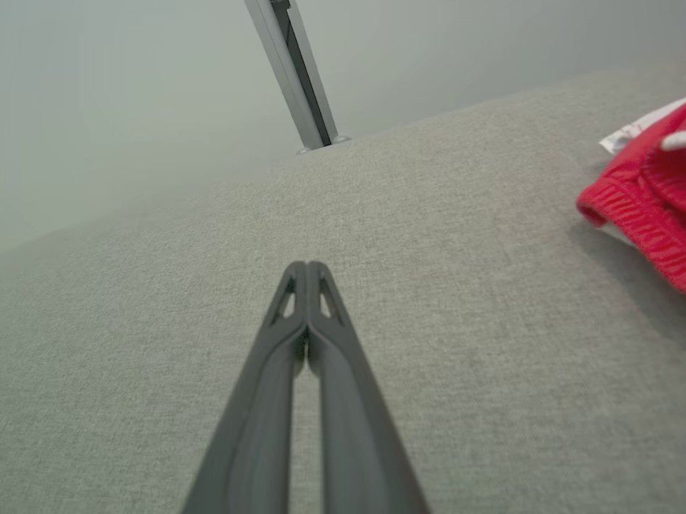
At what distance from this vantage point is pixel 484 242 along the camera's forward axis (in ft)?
0.64

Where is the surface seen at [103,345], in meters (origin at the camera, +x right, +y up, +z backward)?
(-0.164, -0.061, -0.223)

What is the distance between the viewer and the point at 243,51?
56.0cm

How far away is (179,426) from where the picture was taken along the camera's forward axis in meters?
0.16

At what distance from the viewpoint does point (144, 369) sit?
0.20 metres

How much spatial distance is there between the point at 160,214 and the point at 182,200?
0.096 ft

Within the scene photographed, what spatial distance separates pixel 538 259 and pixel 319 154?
248mm

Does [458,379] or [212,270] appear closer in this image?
[458,379]

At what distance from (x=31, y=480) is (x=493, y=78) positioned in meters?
0.73

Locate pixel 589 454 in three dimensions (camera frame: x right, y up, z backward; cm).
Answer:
(8.1, -6.5, -11.8)

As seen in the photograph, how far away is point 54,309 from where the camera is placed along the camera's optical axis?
0.920ft

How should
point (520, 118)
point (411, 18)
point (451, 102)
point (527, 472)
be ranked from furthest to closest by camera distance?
point (451, 102), point (411, 18), point (520, 118), point (527, 472)

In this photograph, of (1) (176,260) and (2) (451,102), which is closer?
(1) (176,260)

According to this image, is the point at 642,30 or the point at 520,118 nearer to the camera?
the point at 520,118

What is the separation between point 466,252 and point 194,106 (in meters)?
0.61

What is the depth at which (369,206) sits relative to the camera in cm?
25.0

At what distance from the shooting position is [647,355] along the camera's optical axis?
0.13m

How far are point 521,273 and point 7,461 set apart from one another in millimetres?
303

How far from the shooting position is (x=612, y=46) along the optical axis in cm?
55.7

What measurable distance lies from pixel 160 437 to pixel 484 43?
66.1 centimetres

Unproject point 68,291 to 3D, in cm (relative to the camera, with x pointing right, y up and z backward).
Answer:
(-25.3, -3.2, -29.6)

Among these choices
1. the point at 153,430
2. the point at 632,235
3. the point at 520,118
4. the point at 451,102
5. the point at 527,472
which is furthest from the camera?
the point at 451,102

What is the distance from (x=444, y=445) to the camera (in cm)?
13.1
